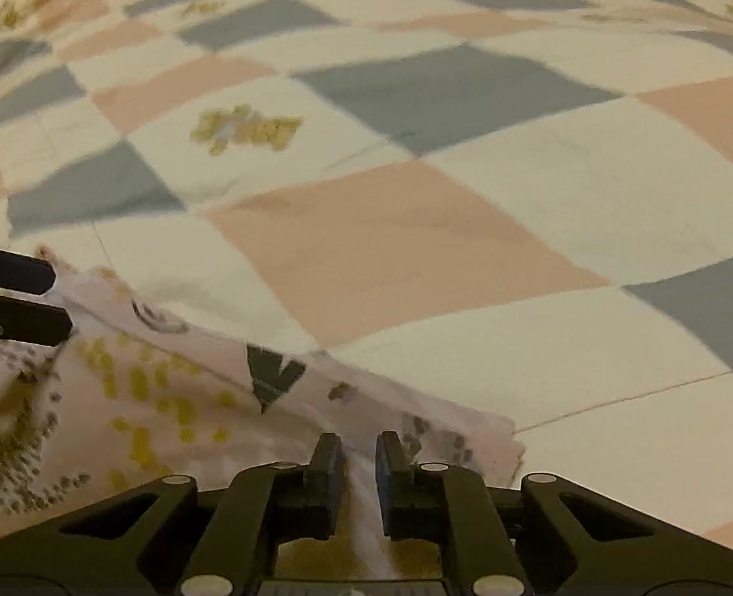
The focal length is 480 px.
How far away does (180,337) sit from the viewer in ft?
0.623

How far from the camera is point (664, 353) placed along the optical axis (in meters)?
0.180

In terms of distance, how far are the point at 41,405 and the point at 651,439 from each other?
24.9cm

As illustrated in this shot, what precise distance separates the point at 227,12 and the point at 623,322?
1.769 feet

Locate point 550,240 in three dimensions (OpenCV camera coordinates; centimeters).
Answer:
(9.0, -2.9, 22.7)

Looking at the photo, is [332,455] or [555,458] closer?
[332,455]

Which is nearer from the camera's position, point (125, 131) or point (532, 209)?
point (532, 209)

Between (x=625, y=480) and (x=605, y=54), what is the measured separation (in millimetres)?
292

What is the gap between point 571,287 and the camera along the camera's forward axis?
209 millimetres

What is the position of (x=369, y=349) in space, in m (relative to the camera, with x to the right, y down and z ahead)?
(0.001, 0.021, 0.202)

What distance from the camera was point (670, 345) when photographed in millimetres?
182

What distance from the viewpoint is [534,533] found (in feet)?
0.246

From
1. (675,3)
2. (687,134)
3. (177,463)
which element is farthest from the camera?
(675,3)

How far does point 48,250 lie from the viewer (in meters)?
0.254

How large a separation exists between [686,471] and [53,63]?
2.467 feet

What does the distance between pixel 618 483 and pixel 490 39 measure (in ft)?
1.080

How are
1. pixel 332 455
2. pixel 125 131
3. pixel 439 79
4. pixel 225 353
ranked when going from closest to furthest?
pixel 332 455 < pixel 225 353 < pixel 439 79 < pixel 125 131

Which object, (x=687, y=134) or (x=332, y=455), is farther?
(x=687, y=134)

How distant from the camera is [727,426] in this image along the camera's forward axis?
0.505 ft

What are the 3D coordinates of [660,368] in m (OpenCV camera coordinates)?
(0.122, 0.027, 0.176)

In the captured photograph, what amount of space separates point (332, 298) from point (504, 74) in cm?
20.5

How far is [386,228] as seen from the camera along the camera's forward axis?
24.6 centimetres

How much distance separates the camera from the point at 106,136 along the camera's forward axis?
358mm
